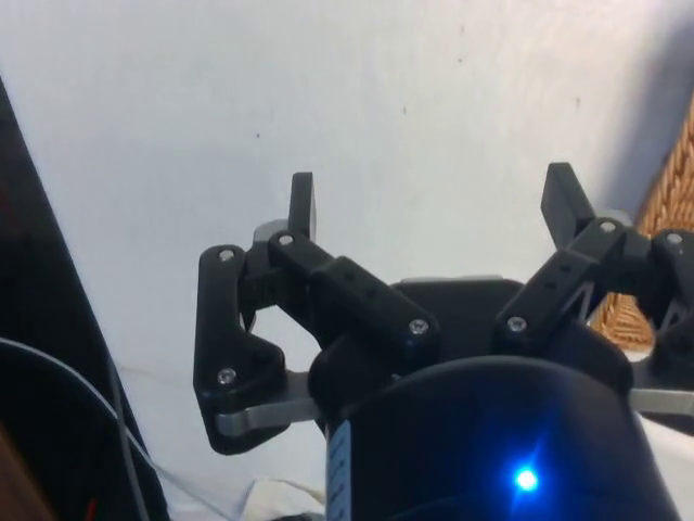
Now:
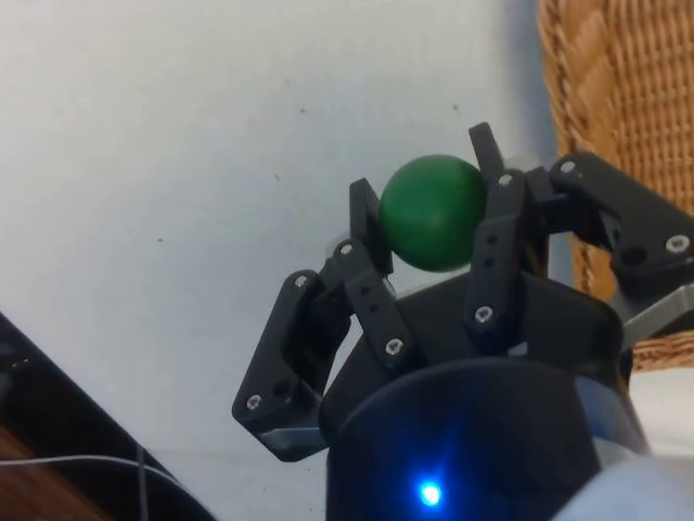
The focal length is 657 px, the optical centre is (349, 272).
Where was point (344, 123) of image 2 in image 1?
[493, 82]
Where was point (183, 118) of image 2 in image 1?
[357, 29]
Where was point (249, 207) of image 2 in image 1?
[365, 129]
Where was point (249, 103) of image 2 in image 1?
[425, 37]
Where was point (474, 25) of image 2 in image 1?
[637, 40]
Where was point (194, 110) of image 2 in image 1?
[372, 25]
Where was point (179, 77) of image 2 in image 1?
out of view
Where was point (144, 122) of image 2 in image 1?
[319, 19]
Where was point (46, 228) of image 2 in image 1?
[148, 86]
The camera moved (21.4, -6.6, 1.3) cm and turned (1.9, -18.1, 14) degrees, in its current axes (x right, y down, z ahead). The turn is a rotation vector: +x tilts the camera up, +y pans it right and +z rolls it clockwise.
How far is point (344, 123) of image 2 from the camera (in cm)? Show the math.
Match in image 1: (493, 82)
Lens distortion: small
Corrected for the turn = (493, 82) rotated by (-1.9, 18.1, -14) degrees = (673, 25)
Disparity in x = 673 - 344 = 329 px
Pixels from centre = 673 - 349 = 324 px
Depth = (focal length * move right - pixels from centre * move ahead) / disparity = (657 * 21.4 - 324 * 1.3) / 329 = (14059.8 - 421.2) / 329 = 13638.6 / 329 = 41.5 cm
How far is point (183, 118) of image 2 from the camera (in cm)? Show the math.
Match in image 1: (357, 29)
Lens distortion: small
Corrected for the turn = (357, 29) rotated by (-1.9, 18.1, -14) degrees = (509, 24)
Disparity in x = 509 - 183 = 326 px
Pixels from centre = 509 - 349 = 160 px
Depth = (focal length * move right - pixels from centre * move ahead) / disparity = (657 * 21.4 - 160 * 1.3) / 326 = (14059.8 - 208) / 326 = 13851.8 / 326 = 42.5 cm
